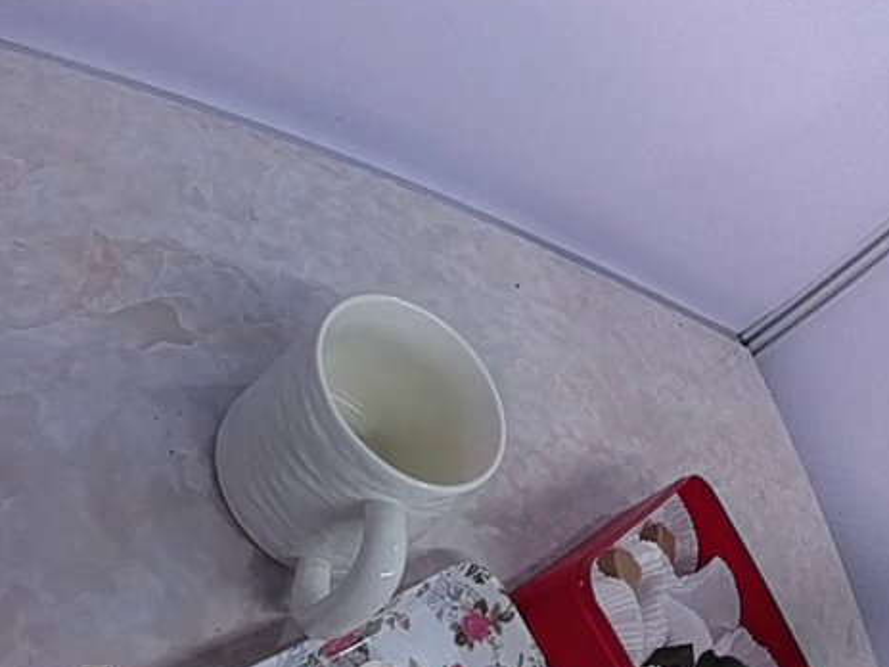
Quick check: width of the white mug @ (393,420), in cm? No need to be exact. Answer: 8 cm wide.
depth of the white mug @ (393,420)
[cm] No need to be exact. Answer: About 31 cm from the camera.
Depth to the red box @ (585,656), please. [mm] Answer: Around 294 mm.
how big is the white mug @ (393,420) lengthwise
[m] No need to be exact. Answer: Roughly 0.12 m at its longest.
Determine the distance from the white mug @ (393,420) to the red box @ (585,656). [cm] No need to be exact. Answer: I get 15 cm.
